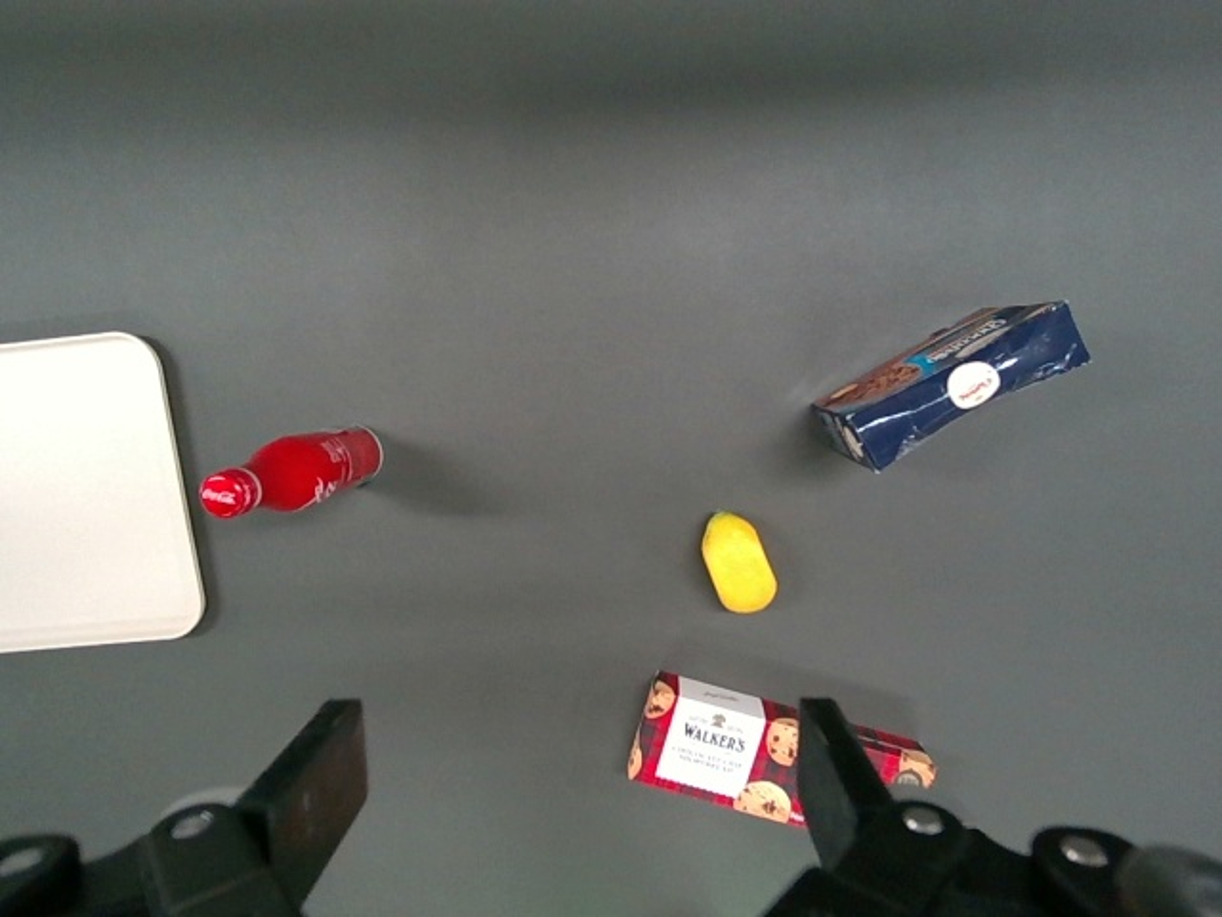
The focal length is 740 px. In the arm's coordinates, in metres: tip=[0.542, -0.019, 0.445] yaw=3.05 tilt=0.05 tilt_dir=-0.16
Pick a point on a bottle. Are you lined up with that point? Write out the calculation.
Bottle: pixel (294, 472)
Where the gripper would land: (636, 455)
Gap right in the picture ≈ -0.214 m
Gap up in the picture ≈ 0.009 m, after correcting for the viewing angle (in raw pixels, the point is below the landing spot)
Picture right, in the arm's axes = (cos(yaw), sin(yaw)) = (cos(3.05), sin(3.05)) = (-0.996, 0.091)
Picture up, in the arm's axes = (-sin(yaw), cos(yaw)) = (-0.091, -0.996)
Move = gap right · picture right + gap up · picture up = -0.214 · (-0.996, 0.091) + 0.009 · (-0.091, -0.996) = (0.212, -0.028) m
New position = tip + move = (0.542, -0.019) + (0.212, -0.028) = (0.754, -0.047) m
Length of the move = √(0.212² + (-0.028)²) = 0.214 m
Lined up (within 0.02 m)? 0.214 ≥ 0.02, so no
